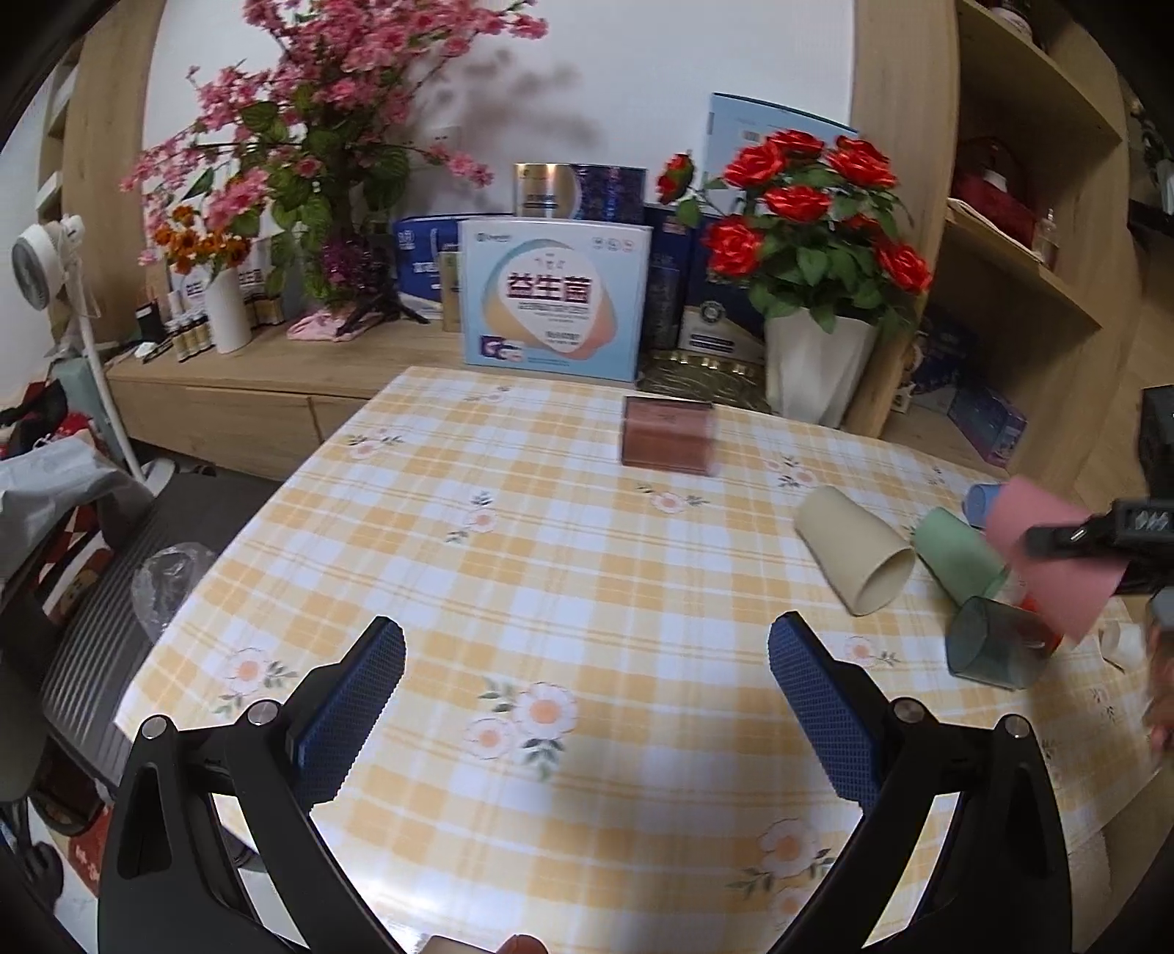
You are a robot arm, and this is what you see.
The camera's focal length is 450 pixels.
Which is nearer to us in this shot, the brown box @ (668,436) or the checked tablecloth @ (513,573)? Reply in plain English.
Of the two, the brown box @ (668,436) and the checked tablecloth @ (513,573), the one nearest the camera is the checked tablecloth.

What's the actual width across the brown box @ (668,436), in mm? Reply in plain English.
The brown box @ (668,436) measures 89mm across.

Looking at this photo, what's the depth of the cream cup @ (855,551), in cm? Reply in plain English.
Looking through the camera, the cream cup @ (855,551) is about 30.1cm away.

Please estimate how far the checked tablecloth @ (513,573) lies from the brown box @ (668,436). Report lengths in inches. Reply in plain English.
The checked tablecloth @ (513,573) and the brown box @ (668,436) are 7.7in apart.

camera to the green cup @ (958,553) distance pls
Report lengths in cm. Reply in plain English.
From where the picture was taken, the green cup @ (958,553) is about 30.8cm away.

